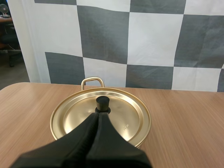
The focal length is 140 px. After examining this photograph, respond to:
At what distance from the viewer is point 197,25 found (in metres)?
0.403

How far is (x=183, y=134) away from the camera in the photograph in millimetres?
293

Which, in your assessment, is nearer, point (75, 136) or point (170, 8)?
point (75, 136)

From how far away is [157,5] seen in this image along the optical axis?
1.289 feet

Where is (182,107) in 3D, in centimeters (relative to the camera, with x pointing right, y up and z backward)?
(18.9, -6.7, -37.5)

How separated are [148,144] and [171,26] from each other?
344 millimetres

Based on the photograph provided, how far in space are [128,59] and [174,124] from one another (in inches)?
9.36

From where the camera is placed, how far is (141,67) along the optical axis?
1.489ft

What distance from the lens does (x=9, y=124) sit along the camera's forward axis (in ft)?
1.000

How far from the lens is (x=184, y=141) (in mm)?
278

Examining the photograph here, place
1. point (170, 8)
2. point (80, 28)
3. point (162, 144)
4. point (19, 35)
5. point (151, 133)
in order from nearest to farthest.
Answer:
1. point (162, 144)
2. point (151, 133)
3. point (170, 8)
4. point (80, 28)
5. point (19, 35)

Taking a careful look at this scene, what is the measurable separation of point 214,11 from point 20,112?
1.952 feet

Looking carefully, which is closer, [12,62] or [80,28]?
[80,28]

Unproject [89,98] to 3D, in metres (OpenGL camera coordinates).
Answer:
(-0.053, -0.032, -0.291)

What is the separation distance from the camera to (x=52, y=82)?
57.2 cm

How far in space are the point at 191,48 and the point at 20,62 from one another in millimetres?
3015

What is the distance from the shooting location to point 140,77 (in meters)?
0.463

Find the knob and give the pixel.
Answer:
(102,102)
